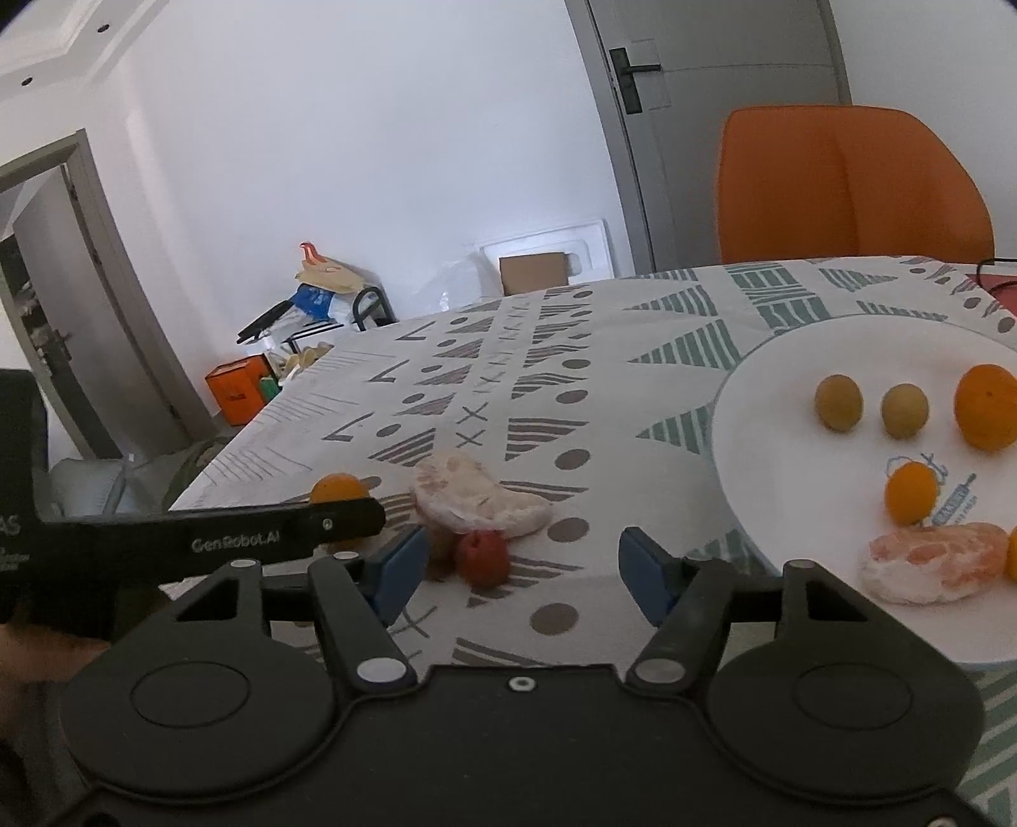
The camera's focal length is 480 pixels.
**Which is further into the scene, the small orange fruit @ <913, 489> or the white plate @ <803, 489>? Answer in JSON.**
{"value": "white plate"}

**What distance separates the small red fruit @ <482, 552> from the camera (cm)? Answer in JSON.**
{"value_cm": 19.1}

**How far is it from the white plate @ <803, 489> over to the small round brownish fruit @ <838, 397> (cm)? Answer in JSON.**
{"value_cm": 5.4}

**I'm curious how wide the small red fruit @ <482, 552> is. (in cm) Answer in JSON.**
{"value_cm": 2.3}

